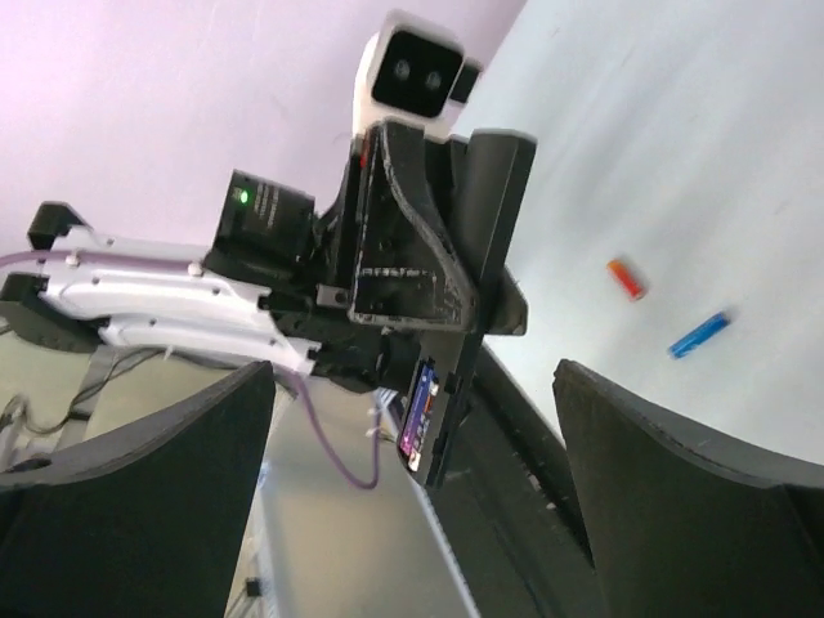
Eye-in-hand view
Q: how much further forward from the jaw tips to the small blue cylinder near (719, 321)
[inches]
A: Approx. 5.0 inches.
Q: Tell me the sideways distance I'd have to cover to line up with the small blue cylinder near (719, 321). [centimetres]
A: 20.6 centimetres to the right.
